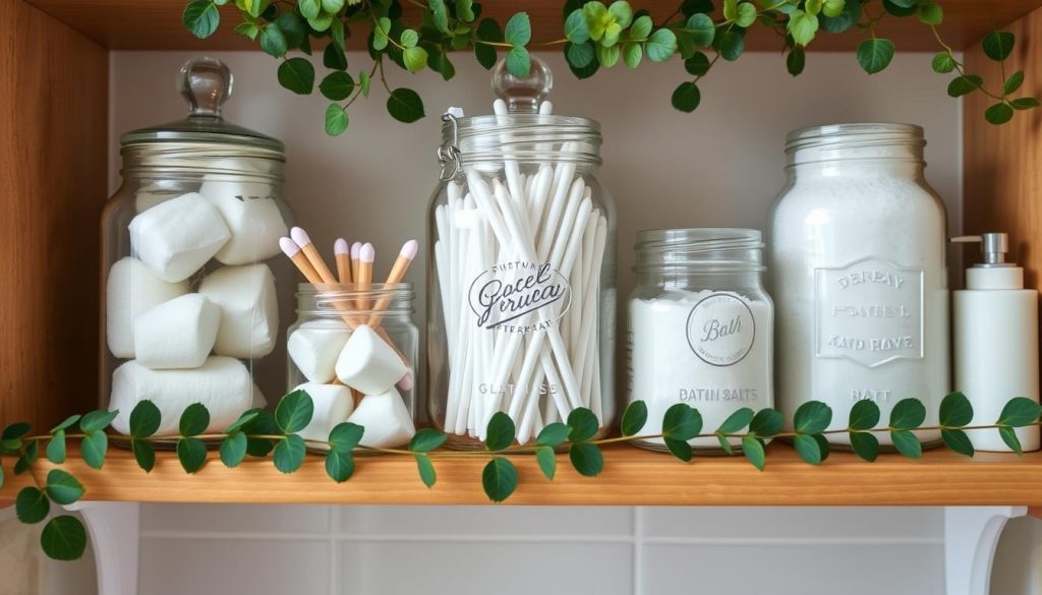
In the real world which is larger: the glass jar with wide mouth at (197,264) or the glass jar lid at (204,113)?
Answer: The glass jar with wide mouth.
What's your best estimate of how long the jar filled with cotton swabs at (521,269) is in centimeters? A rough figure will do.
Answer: Around 24cm.
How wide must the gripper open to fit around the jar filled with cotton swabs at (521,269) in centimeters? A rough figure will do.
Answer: Around 11cm.
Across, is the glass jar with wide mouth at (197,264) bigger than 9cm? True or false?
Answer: True.
